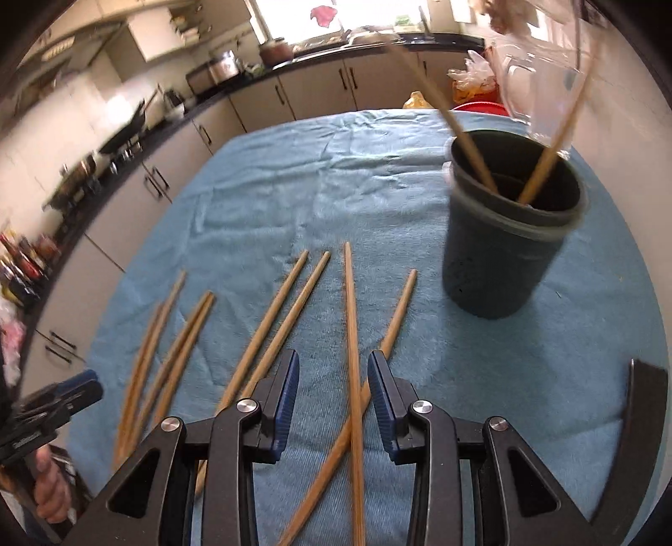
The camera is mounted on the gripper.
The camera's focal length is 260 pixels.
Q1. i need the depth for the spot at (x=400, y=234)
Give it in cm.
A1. around 21 centimetres

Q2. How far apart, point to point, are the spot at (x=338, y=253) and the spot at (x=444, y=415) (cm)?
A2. around 17 centimetres

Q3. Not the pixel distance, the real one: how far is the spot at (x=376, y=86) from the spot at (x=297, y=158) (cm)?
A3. around 111 centimetres

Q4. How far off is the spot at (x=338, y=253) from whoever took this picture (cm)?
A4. around 22 centimetres

